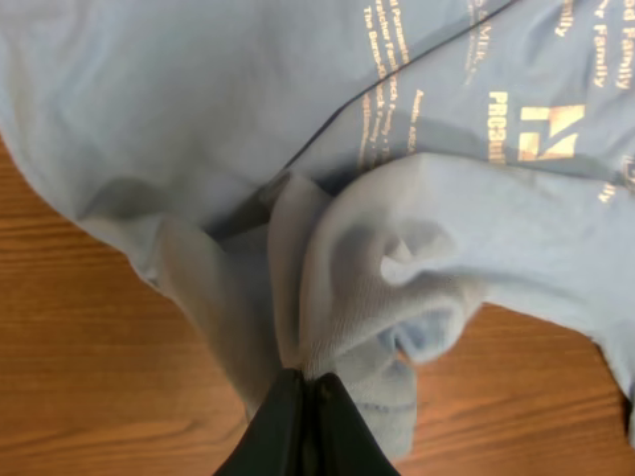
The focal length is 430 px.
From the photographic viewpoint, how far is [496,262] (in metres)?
0.303

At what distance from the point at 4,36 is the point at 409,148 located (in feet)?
0.820

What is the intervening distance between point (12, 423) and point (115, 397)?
0.257 feet

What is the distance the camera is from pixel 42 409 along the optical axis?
310 mm

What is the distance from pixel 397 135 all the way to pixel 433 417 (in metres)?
0.225

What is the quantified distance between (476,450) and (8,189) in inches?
15.76

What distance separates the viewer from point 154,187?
276 millimetres

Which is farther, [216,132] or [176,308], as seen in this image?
[176,308]

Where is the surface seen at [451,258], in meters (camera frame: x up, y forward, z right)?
(-0.014, 0.290, 0.090)

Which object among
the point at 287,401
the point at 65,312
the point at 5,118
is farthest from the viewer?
the point at 65,312

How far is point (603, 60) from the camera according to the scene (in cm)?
28.2

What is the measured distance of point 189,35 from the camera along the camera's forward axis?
255mm

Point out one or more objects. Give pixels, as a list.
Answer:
- cloth (390,265)

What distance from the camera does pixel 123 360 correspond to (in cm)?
30.6

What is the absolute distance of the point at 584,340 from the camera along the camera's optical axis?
1.113ft

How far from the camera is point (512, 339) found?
0.333 meters

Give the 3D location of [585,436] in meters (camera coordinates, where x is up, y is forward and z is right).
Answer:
(-0.170, 0.366, 0.229)

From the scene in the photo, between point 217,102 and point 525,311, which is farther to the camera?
point 525,311
